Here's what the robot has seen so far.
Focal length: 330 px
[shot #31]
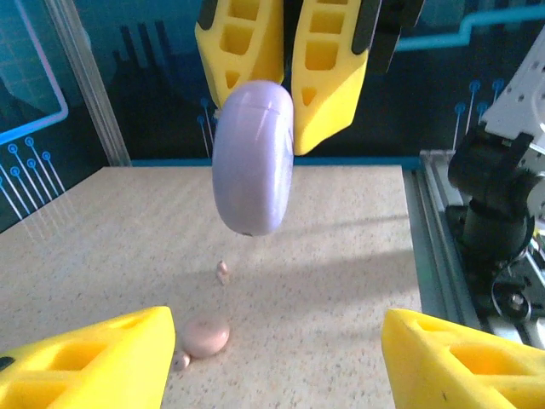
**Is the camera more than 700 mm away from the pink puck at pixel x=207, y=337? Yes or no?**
No

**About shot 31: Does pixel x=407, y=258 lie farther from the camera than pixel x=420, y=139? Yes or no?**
No

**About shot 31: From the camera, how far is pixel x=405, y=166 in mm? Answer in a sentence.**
That's 659 mm.

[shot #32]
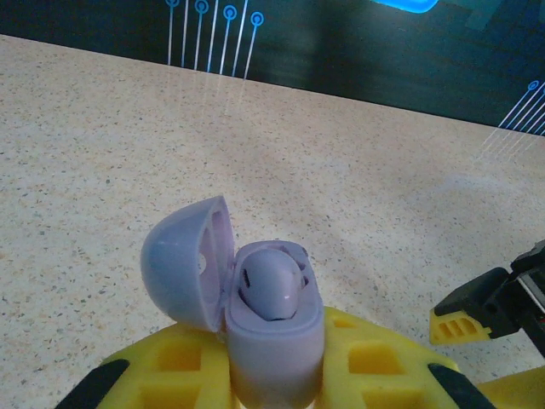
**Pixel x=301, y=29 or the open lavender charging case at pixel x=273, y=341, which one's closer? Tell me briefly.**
the open lavender charging case at pixel x=273, y=341

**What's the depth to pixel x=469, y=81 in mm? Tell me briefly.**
Depth: 558 mm.

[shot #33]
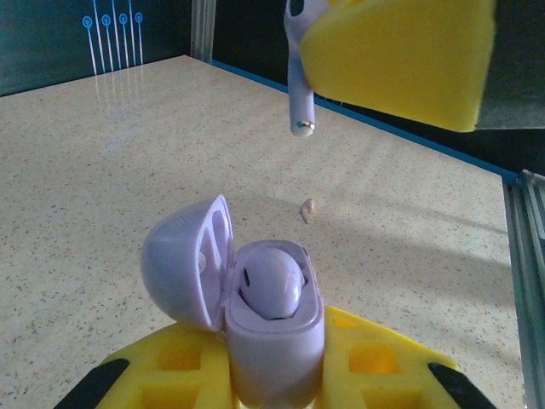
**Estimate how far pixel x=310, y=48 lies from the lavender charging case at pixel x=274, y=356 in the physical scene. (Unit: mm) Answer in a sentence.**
My estimate is 63 mm.

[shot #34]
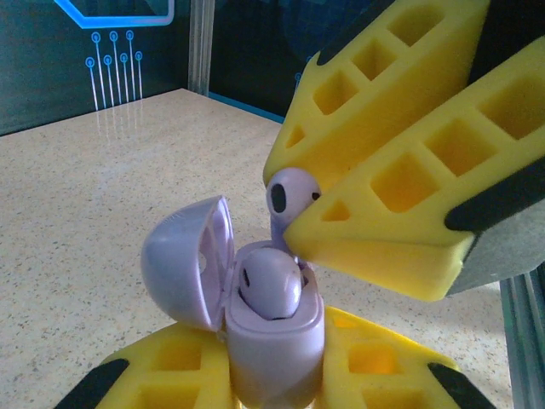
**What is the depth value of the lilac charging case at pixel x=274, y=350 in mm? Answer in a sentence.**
The camera is 58 mm from the lilac charging case at pixel x=274, y=350.

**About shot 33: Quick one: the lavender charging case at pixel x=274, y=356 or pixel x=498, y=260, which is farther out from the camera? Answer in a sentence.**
Pixel x=498, y=260 is more distant.

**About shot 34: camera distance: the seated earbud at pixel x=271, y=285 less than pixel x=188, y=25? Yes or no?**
Yes

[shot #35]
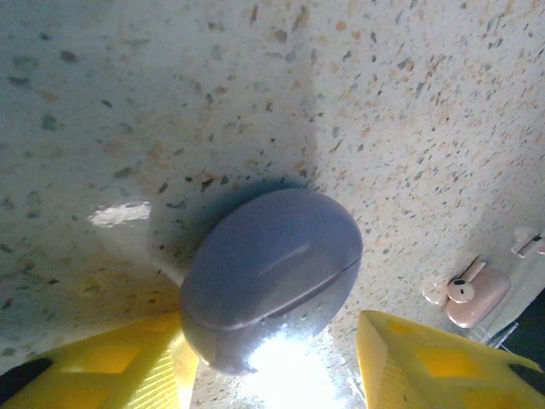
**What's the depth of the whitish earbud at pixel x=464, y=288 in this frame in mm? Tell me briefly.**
Roughly 209 mm from the viewpoint.

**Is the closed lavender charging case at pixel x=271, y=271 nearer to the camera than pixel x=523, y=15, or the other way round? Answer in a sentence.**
It looks like the closed lavender charging case at pixel x=271, y=271 is nearer.

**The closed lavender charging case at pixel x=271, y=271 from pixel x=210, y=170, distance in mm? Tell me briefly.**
Estimated: 24 mm.

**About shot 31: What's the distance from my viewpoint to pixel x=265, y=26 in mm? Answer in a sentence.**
The depth is 112 mm.

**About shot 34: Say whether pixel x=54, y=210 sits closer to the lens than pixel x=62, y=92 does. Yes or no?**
Yes

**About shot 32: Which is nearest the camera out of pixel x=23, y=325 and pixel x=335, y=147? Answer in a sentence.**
It's pixel x=23, y=325.

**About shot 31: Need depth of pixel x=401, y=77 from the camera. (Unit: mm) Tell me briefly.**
Looks like 611 mm.

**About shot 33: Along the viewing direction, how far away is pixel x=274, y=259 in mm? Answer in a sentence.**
The camera is 67 mm from pixel x=274, y=259.

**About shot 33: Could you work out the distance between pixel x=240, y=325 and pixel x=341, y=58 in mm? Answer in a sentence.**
They're about 58 mm apart.

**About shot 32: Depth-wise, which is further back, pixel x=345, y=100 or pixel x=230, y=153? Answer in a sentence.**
Pixel x=345, y=100 is deeper.

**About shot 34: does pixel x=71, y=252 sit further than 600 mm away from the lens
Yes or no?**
No

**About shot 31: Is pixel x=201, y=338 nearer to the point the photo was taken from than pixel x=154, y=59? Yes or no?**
Yes

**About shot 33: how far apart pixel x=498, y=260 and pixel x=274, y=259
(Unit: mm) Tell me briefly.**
Just about 426 mm.

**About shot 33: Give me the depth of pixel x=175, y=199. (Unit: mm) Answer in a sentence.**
That's 371 mm.

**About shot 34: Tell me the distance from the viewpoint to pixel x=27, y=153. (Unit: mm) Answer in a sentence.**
The camera is 464 mm from pixel x=27, y=153.

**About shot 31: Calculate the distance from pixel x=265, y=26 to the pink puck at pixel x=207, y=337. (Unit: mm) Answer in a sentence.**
It's about 293 mm.

